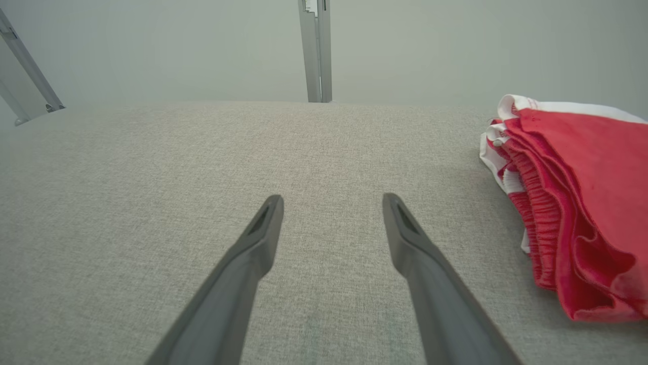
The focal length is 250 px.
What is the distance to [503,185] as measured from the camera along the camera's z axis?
204mm

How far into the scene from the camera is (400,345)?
145 millimetres

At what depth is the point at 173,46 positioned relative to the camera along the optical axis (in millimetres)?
703

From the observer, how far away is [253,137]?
317 mm

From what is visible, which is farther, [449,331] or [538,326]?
[538,326]

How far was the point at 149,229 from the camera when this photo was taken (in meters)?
0.211

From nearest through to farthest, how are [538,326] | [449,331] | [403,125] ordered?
[449,331] < [538,326] < [403,125]

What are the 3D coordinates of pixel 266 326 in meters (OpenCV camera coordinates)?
(-0.036, 0.090, 0.154)

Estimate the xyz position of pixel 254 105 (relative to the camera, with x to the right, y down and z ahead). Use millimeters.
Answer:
(-119, -131, 427)

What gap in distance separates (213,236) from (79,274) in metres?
0.104

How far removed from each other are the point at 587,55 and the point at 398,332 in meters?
0.811

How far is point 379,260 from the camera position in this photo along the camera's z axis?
0.182m

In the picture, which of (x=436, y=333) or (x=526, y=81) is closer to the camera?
(x=436, y=333)

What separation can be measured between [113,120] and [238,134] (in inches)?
9.67

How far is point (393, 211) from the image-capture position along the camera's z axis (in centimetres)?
10.0

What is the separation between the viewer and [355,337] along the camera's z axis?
0.149m

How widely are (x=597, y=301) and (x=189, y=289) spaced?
9.79 inches

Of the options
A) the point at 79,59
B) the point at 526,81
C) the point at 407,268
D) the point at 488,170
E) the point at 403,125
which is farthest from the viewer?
the point at 79,59

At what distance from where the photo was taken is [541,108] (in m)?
0.183

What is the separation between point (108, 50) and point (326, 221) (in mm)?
967

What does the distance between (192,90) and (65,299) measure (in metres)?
0.755

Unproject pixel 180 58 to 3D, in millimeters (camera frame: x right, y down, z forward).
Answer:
(-421, -365, 721)

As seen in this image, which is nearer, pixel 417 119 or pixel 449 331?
pixel 449 331
